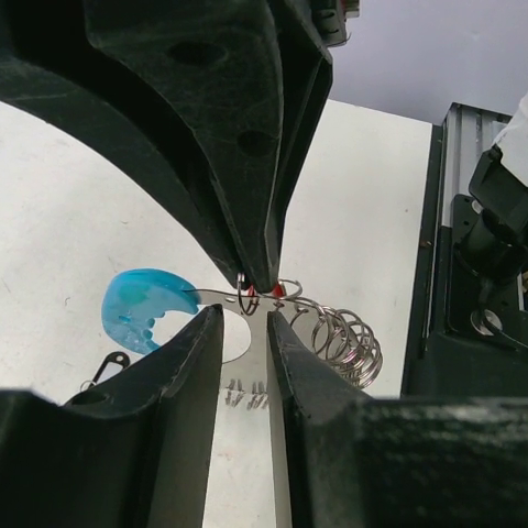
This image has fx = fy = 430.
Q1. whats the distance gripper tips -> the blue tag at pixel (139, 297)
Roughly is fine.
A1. Close to 5 cm.

